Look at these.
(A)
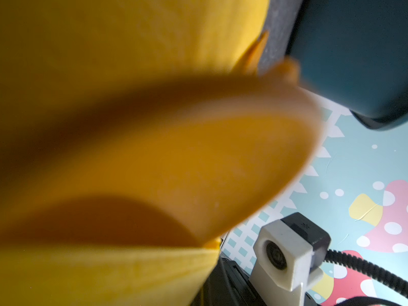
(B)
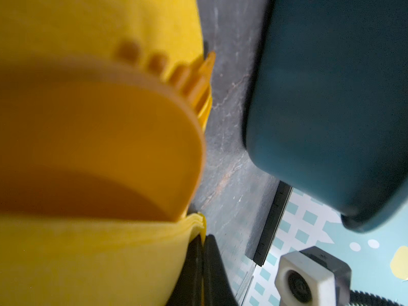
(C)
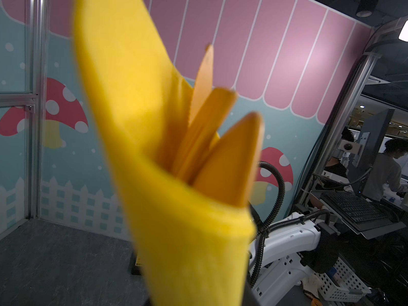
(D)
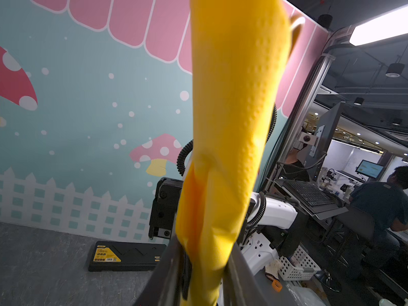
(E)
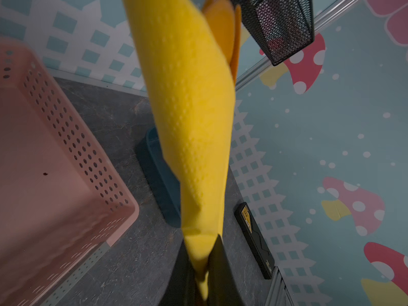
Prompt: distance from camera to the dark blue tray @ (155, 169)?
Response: 36.7 centimetres

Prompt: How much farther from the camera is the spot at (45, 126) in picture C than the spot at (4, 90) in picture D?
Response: 11.4 centimetres

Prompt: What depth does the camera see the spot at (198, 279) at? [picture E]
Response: 6.9 centimetres

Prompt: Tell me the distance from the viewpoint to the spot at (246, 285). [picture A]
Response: 16.8 centimetres

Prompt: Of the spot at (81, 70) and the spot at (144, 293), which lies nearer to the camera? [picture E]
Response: the spot at (144, 293)

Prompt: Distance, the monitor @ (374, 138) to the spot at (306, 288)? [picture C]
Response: 60.3 centimetres

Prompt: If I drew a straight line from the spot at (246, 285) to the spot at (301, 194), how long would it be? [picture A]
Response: 45.7 centimetres

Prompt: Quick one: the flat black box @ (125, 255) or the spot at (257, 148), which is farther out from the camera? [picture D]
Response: the flat black box @ (125, 255)

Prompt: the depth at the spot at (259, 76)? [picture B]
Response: 8.5 centimetres

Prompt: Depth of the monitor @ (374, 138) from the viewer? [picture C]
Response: 48.1 centimetres

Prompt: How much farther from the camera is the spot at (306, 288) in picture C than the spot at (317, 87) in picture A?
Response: 60.8 centimetres

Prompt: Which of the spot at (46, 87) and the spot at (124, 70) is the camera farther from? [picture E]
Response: the spot at (124, 70)

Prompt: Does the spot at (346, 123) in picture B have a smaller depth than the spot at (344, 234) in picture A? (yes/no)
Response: yes

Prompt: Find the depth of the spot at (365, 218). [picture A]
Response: 47.7 centimetres

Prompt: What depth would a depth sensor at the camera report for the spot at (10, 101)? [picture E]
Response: 26.5 centimetres

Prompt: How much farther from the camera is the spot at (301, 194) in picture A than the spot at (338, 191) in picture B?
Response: 46.7 centimetres

